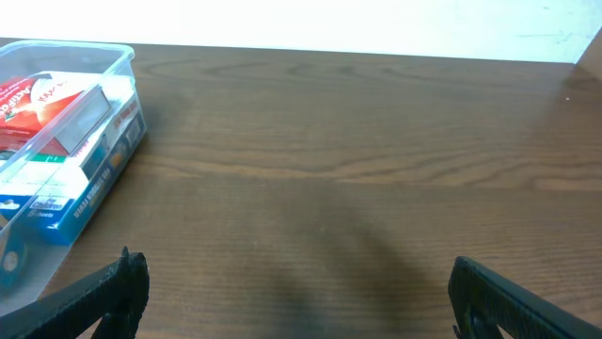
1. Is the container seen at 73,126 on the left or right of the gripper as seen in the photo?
left
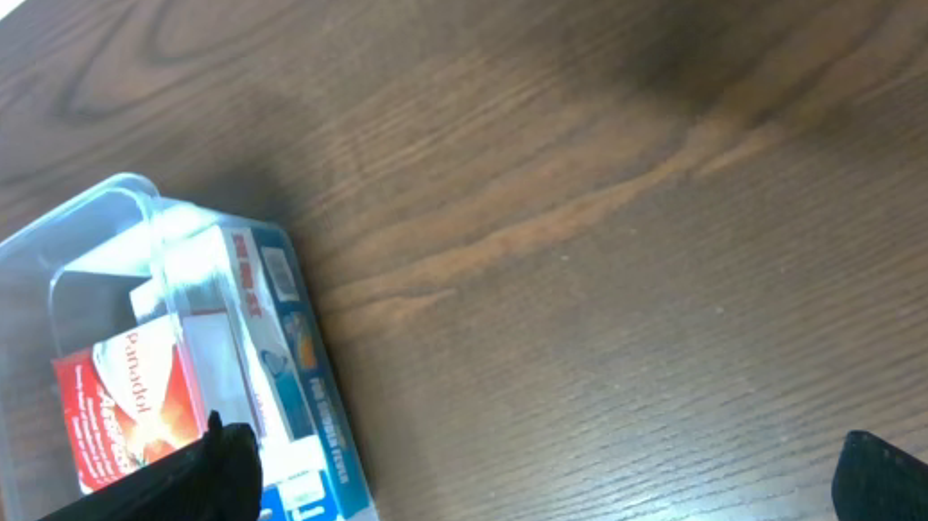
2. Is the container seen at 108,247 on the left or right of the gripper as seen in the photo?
left
